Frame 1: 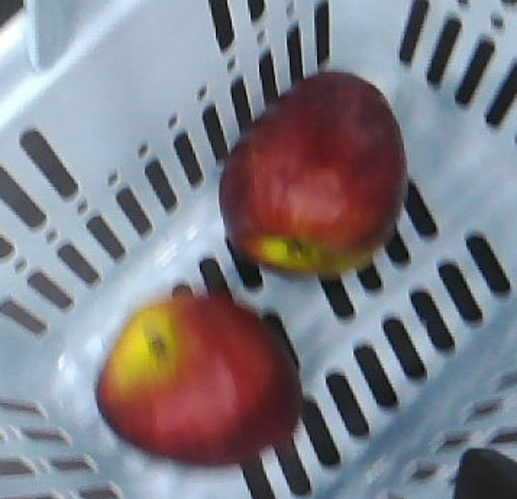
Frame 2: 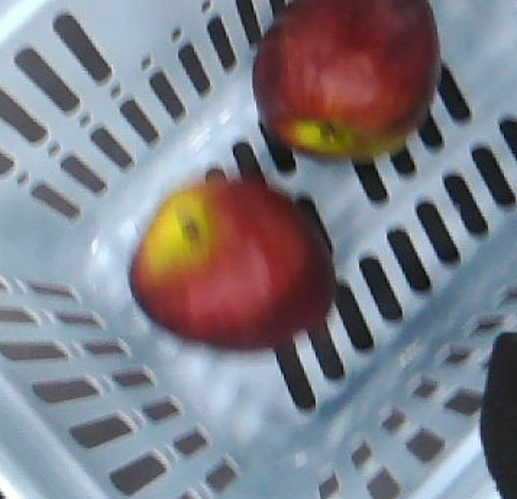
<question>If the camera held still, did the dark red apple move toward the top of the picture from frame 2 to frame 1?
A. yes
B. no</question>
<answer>B.</answer>
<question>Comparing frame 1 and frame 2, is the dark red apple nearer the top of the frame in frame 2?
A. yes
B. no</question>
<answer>A.</answer>
